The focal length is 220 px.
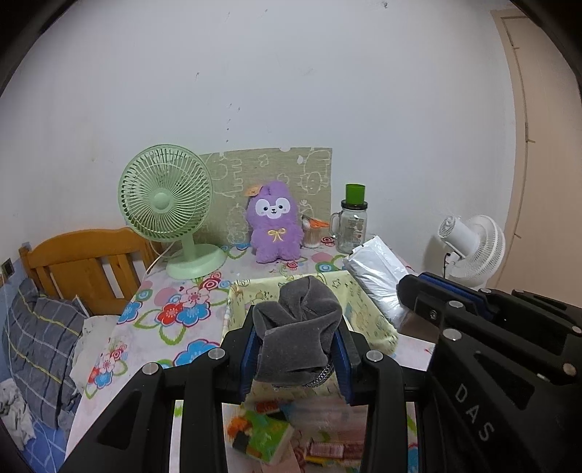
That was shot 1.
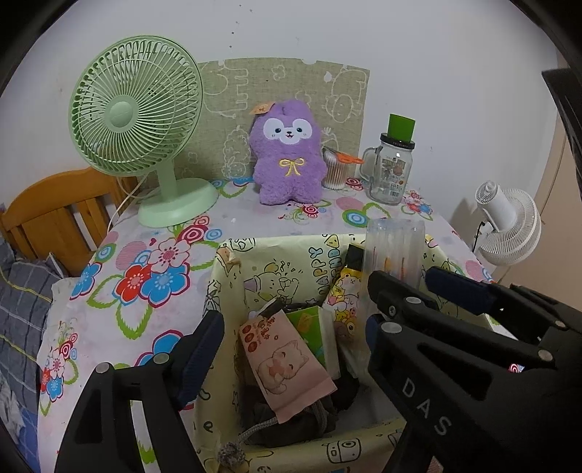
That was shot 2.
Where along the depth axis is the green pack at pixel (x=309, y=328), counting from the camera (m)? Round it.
0.15 m
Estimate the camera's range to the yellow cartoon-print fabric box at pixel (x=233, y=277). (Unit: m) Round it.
0.17 m
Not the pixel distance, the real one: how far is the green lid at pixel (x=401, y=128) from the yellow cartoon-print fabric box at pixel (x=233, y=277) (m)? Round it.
0.39 m
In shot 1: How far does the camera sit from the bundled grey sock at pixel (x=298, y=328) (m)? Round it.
0.09 m
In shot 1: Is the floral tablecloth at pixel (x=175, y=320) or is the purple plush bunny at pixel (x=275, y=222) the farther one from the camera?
the purple plush bunny
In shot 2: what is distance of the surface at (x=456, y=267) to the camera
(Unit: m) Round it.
0.30 m
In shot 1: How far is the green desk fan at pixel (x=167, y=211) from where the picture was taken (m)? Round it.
0.39 m
